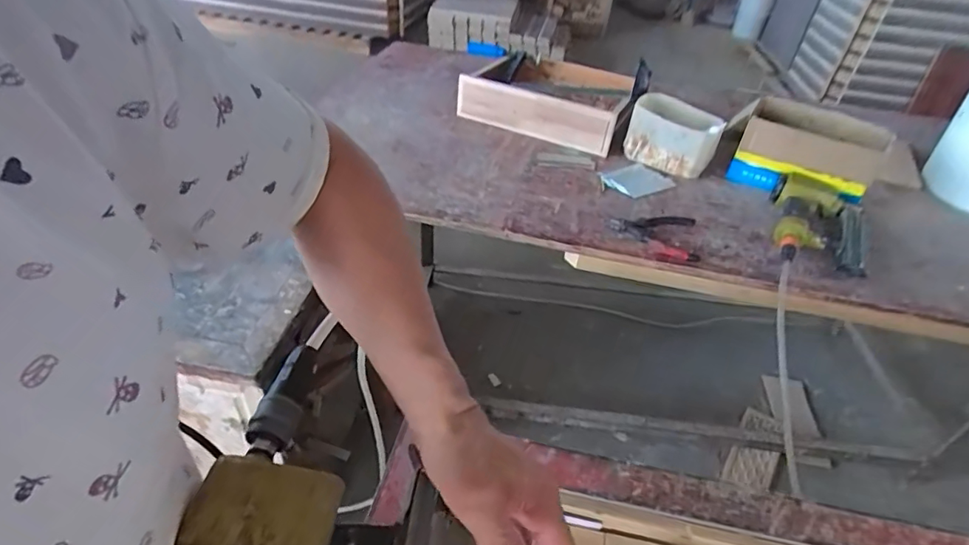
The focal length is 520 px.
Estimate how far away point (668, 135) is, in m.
1.034
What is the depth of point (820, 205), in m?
0.901
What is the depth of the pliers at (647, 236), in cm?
91.4
